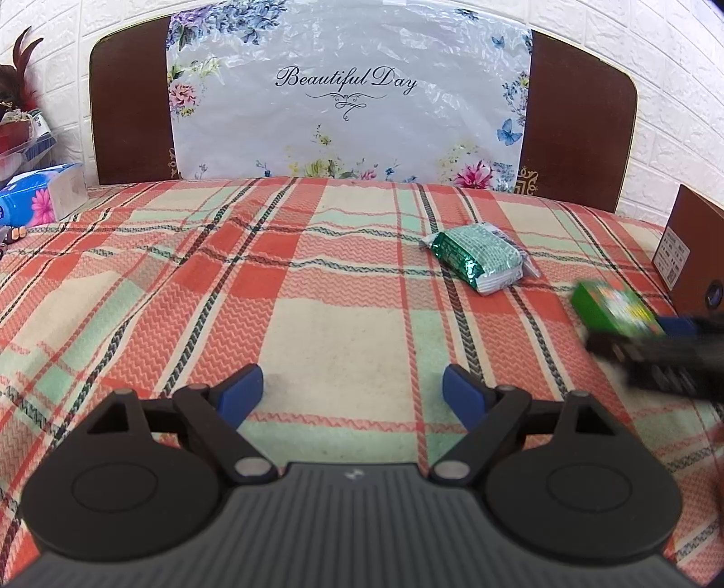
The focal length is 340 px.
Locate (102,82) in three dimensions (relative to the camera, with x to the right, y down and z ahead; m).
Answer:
(-0.372, -0.312, 0.321)

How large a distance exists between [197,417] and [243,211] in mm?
233

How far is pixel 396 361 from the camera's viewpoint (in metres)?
0.163

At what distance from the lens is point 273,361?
15.9 cm

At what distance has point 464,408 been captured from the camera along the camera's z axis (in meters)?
0.112

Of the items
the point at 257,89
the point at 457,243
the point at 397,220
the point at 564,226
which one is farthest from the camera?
the point at 257,89

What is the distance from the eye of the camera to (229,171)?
0.414 metres

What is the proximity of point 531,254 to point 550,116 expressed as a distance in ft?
0.809

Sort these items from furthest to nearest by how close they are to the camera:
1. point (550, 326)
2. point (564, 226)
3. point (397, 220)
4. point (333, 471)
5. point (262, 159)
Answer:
point (262, 159) > point (564, 226) > point (397, 220) > point (550, 326) > point (333, 471)

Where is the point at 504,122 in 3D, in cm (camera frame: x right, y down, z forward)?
(19.5, -21.8, 36.3)

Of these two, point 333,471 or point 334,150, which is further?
point 334,150

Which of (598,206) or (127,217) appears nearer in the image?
(127,217)

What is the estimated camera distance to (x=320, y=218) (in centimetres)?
28.7

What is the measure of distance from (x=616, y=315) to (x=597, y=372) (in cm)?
4.5

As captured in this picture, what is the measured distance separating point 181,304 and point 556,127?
1.567 ft

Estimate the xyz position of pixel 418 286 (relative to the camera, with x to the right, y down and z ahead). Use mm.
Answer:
(42, -4, 214)

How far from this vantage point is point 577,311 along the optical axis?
0.201 meters

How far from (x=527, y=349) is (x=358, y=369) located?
0.096 metres

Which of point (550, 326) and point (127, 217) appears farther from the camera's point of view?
point (127, 217)

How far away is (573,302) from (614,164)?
35.6 cm

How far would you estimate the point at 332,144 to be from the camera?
39.2 centimetres

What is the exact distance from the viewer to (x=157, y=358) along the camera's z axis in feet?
0.498

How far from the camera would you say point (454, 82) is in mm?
340
